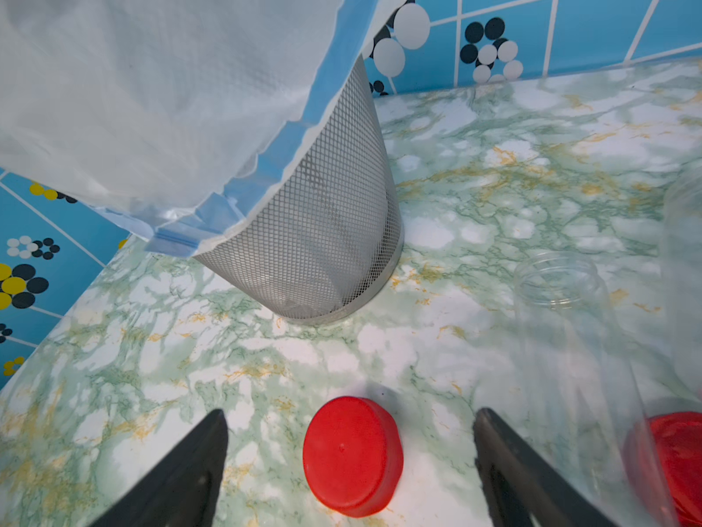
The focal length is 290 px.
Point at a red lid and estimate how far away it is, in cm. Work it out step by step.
Pixel: (352, 456)
Opposite edges: (302, 457), (403, 457)
Size in pixels = 403 - 302 = 101 px
Physical size: about 7.2 cm
Distance = focal length * physical size / size in pixels = 290 * 7.2 / 101 = 20.7 cm
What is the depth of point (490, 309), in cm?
25.2
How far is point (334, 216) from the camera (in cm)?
20.8
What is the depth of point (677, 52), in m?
0.337
